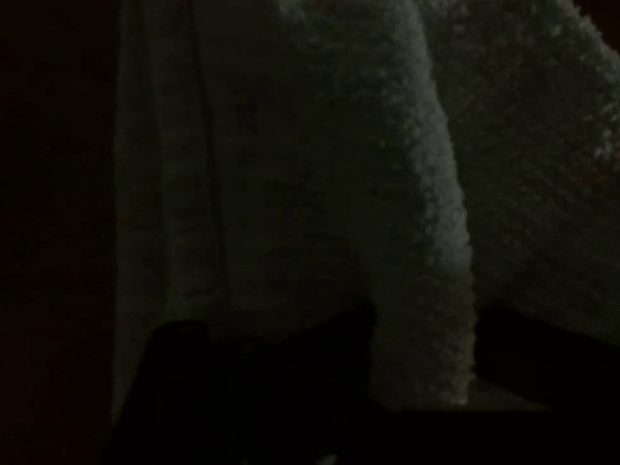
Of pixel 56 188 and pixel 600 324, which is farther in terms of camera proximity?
pixel 56 188

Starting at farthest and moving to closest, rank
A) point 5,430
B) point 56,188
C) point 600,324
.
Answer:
point 5,430 > point 56,188 > point 600,324

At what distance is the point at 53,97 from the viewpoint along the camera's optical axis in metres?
0.138

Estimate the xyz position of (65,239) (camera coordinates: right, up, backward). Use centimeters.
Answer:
(-7.5, -0.2, -14.9)

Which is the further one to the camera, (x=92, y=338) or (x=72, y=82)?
(x=92, y=338)

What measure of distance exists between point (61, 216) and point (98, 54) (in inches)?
1.93

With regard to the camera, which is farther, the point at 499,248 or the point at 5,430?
the point at 5,430

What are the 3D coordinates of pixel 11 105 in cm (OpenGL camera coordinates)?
(-8.4, 3.6, -13.9)

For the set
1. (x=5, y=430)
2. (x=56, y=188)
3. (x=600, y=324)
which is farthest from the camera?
(x=5, y=430)

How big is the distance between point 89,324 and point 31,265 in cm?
2.5

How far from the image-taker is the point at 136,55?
130 mm

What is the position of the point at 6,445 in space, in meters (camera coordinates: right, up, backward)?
(-0.106, -0.075, -0.171)

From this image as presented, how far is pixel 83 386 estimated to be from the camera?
16.4cm

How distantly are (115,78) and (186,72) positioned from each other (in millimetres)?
24

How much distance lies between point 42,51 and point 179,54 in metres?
0.041

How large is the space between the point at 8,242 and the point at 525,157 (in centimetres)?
15.4

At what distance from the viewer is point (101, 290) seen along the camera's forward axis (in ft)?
0.504

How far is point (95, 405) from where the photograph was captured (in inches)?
6.50

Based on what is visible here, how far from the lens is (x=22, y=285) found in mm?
154

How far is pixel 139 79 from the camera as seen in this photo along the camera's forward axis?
0.431ft

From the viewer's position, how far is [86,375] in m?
0.162

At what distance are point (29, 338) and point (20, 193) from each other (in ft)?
0.160

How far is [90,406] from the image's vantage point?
0.165m
